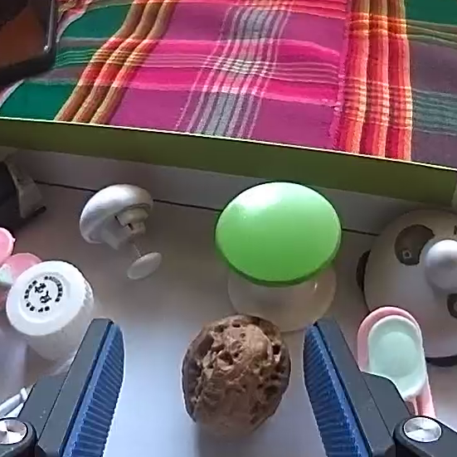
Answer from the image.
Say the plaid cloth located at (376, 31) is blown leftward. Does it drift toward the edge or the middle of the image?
The middle.
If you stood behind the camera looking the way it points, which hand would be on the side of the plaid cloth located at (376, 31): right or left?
Right.
